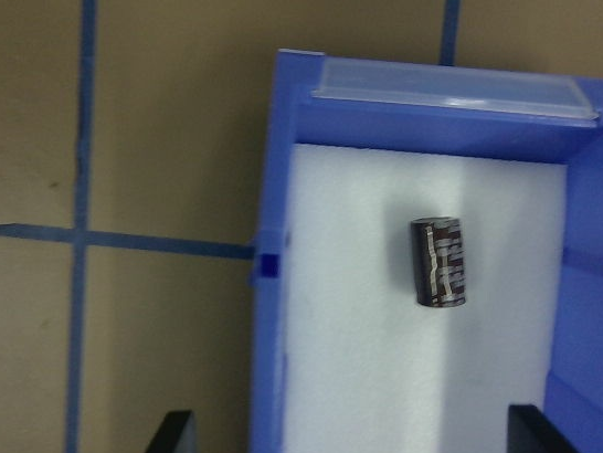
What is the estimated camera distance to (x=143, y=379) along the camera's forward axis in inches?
13.54

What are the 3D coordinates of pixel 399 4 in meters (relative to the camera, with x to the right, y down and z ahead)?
(0.061, -0.139, 0.319)

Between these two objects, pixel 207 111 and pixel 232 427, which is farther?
pixel 232 427

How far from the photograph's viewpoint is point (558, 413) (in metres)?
0.320

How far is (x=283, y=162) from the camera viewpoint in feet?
0.824

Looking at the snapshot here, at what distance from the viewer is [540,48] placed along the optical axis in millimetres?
325

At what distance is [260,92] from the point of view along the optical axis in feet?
1.065

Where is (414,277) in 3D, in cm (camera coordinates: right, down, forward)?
(7.1, 3.2, 32.0)

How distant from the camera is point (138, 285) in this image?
0.335m

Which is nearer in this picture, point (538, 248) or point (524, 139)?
point (524, 139)

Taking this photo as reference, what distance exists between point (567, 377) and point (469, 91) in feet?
0.623

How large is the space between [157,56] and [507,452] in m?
0.286

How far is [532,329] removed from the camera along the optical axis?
1.088 feet

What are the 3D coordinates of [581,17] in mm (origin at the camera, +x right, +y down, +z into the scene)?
(180, -135, 323)

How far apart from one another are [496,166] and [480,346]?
0.117 metres

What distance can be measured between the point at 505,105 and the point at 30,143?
283 millimetres

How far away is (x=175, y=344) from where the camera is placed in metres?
0.341

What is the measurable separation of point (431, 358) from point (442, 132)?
0.146m

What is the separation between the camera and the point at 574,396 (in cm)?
30.8

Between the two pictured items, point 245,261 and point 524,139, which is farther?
point 245,261

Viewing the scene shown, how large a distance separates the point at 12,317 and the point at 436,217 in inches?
11.09
